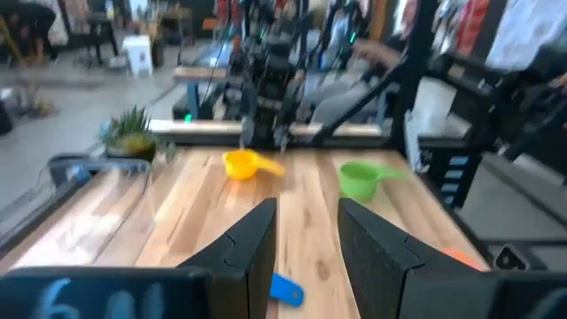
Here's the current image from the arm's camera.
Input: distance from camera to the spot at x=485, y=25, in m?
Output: 3.01
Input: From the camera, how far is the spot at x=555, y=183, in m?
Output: 2.34
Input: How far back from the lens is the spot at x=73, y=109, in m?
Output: 3.59
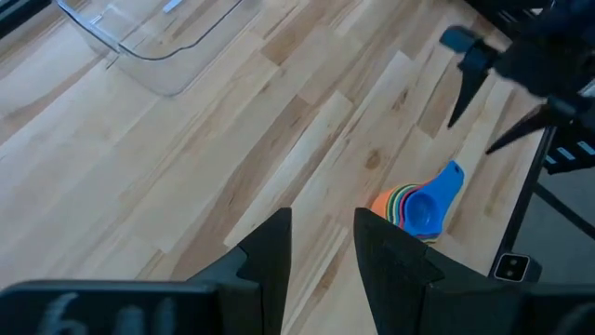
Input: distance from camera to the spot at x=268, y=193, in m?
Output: 0.41
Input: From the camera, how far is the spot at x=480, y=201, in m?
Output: 0.49
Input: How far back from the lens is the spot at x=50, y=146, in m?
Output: 0.35
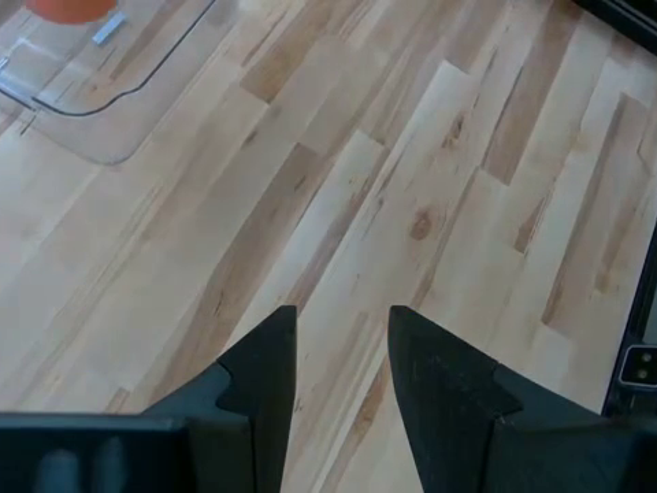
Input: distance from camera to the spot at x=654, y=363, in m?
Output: 0.44
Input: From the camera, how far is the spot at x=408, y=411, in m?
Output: 0.09
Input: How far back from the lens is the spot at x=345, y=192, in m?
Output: 0.45
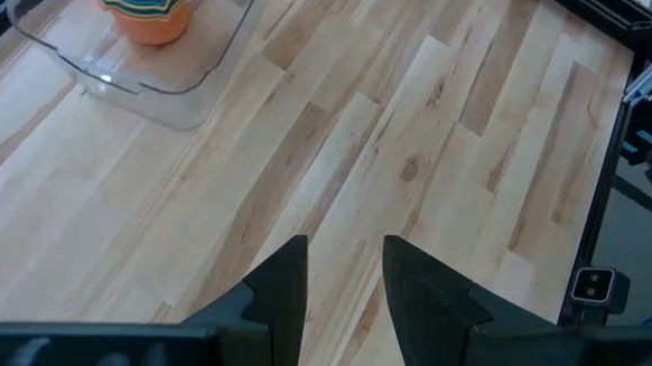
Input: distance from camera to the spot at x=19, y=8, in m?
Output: 0.40
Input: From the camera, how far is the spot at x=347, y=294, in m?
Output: 0.40
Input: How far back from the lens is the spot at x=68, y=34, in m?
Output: 0.40
